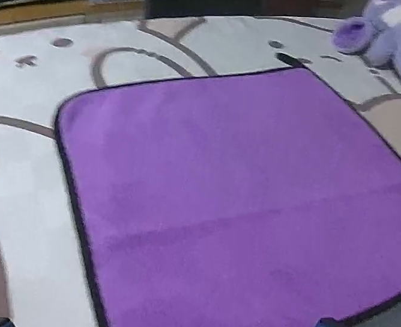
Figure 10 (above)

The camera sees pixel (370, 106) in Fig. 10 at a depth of 46.5 centimeters.
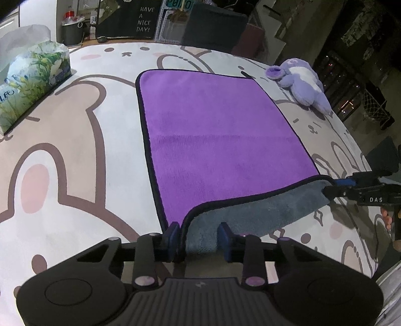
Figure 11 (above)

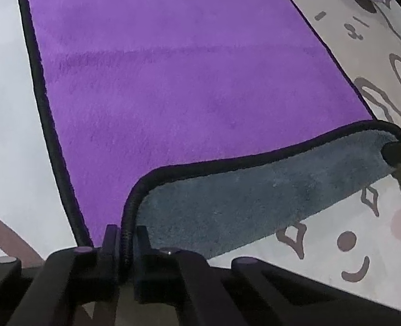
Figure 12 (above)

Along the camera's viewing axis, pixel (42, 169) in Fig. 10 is 32.8 centimeters out.
